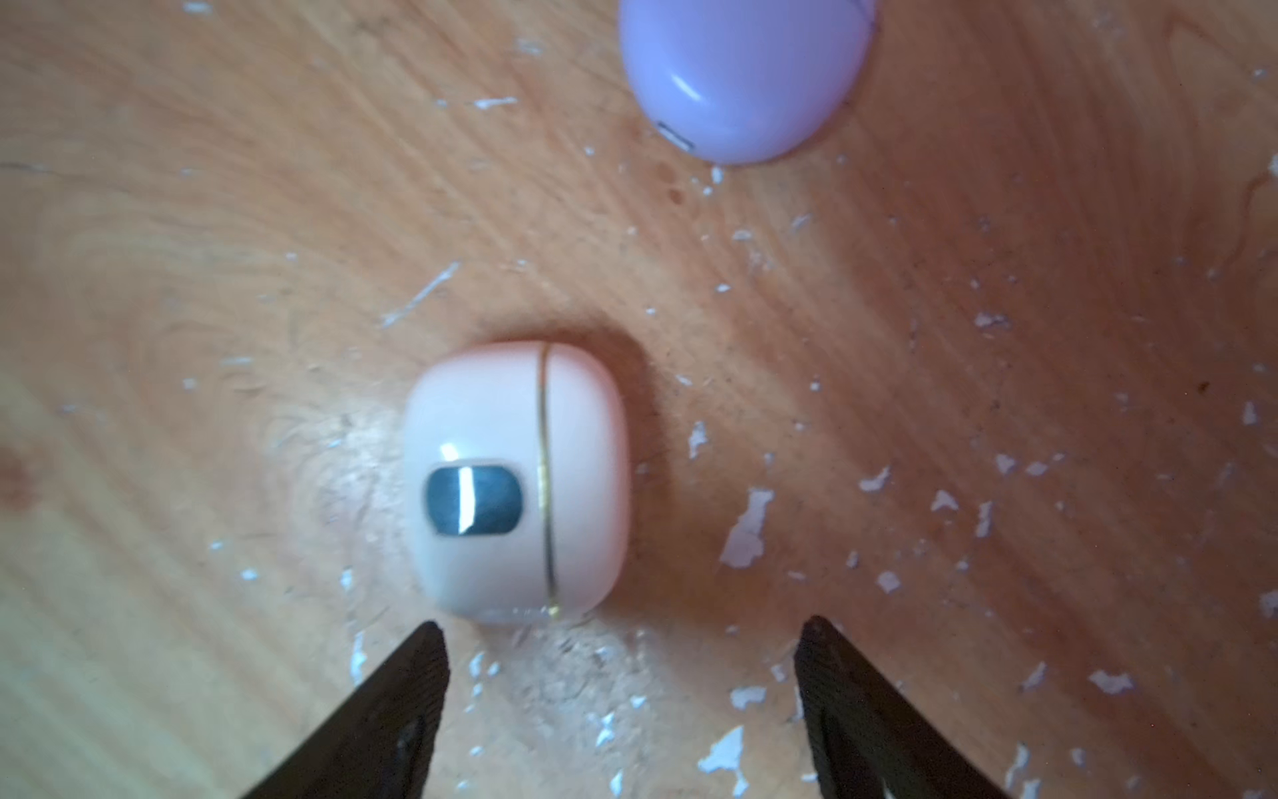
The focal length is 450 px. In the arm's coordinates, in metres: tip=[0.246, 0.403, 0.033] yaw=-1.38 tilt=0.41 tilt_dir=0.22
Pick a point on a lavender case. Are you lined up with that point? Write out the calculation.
Lavender case: pixel (747, 75)
Spot straight below the gripper: (619, 601)
Error right in the image ≈ 0.024 m
Error up in the image ≈ 0.105 m
Image right, in the arm's axes = (cos(yaw), sin(yaw)) = (cos(-1.38), sin(-1.38)) = (0.190, -0.982)
Image up, in the arm's axes = (-sin(yaw), cos(yaw)) = (0.982, 0.190)
Move = error right × image right + error up × image up = 0.024 × (0.190, -0.982) + 0.105 × (0.982, 0.190) = (0.108, -0.004) m
Goal = tip + move = (0.246, 0.403) + (0.108, -0.004) = (0.354, 0.399) m
Length of the move = √(0.108² + (-0.004)²) = 0.108 m
Lined up (within 0.02 m)? 0.108 ≥ 0.02, so no
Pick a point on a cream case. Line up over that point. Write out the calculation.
Cream case: pixel (514, 485)
Spot straight below the gripper: (619, 601)
Error right in the image ≈ -0.020 m
Error up in the image ≈ 0.034 m
Image right, in the arm's axes = (cos(yaw), sin(yaw)) = (cos(-1.38), sin(-1.38)) = (0.190, -0.982)
Image up, in the arm's axes = (-sin(yaw), cos(yaw)) = (0.982, 0.190)
Move = error right × image right + error up × image up = -0.020 × (0.190, -0.982) + 0.034 × (0.982, 0.190) = (0.030, 0.026) m
Goal = tip + move = (0.246, 0.403) + (0.030, 0.026) = (0.276, 0.429) m
Length of the move = √(0.030² + 0.026²) = 0.040 m
Already lined up (within 0.02 m)? 0.040 ≥ 0.02, so no
